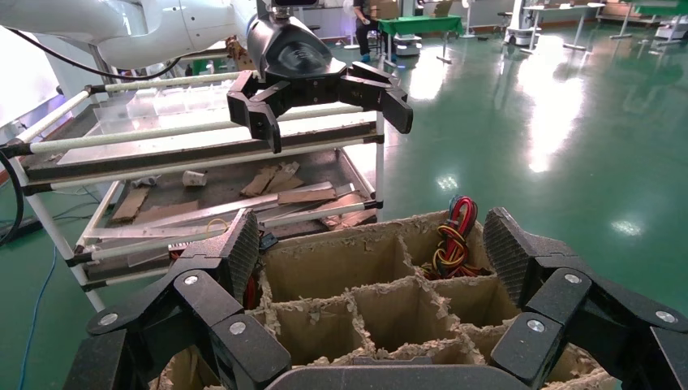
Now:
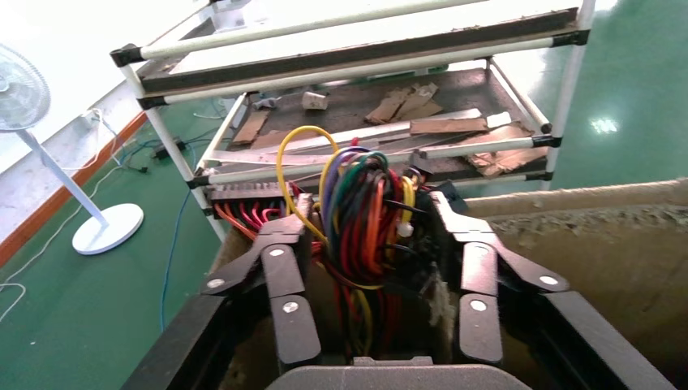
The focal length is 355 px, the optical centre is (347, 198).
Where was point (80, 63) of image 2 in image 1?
out of view
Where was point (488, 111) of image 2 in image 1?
[337, 183]
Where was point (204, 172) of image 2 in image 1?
[85, 249]
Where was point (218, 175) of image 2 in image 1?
[100, 251]
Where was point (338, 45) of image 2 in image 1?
[214, 142]
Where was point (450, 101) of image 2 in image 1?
[309, 175]
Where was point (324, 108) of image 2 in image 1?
[204, 184]
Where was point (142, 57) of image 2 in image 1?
[31, 151]
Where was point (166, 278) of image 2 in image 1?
[23, 372]
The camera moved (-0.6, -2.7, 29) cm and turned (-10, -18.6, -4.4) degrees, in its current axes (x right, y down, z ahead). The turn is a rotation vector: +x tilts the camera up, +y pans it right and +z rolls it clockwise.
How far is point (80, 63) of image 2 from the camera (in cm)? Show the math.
Same point in image 1: out of view, so can't triangulate
Depth ~ 222.5 cm
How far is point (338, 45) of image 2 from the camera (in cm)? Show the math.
Same point in image 1: (214, 142)
Lens distortion: small
Without the rotation = (214, 142) rotated by (10, 18.6, 4.4) degrees = (339, 76)
Parallax in y = 76 - 45 = 31 px
Pixels from centre = 76 - 198 = -122 px
Depth = (focal length * move down - pixels from centre * move ahead) / parallax = (355 * (-2.7) - (-122) * 29) / 31 = (-958.5 - (-3538)) / 31 = 2579.5 / 31 = 83.2 cm
